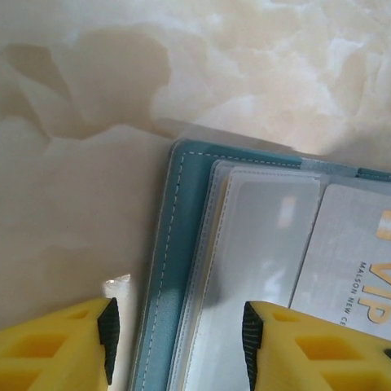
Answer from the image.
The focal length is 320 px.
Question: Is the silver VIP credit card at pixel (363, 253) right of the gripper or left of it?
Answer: right

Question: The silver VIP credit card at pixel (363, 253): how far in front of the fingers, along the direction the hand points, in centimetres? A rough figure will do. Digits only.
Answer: 3

